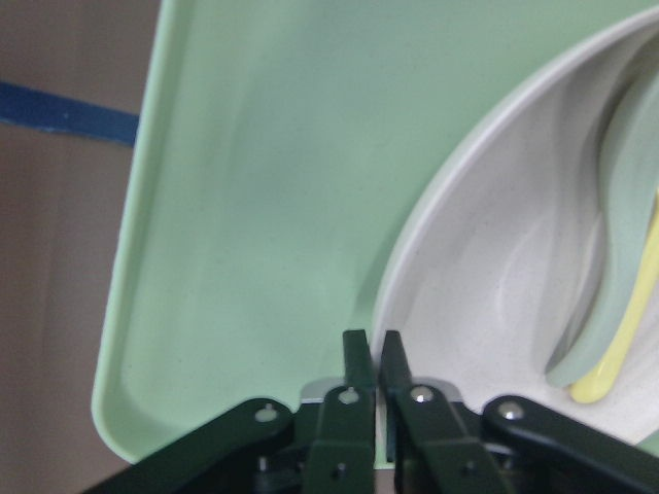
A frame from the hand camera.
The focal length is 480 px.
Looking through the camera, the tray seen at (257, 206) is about 14.7 cm away.
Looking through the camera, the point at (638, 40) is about 13.9 cm away.
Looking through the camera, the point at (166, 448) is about 9.5 cm away.
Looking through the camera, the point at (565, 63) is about 13.7 cm away.
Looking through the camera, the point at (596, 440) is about 9.5 cm away.
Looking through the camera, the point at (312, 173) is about 14.7 cm away.
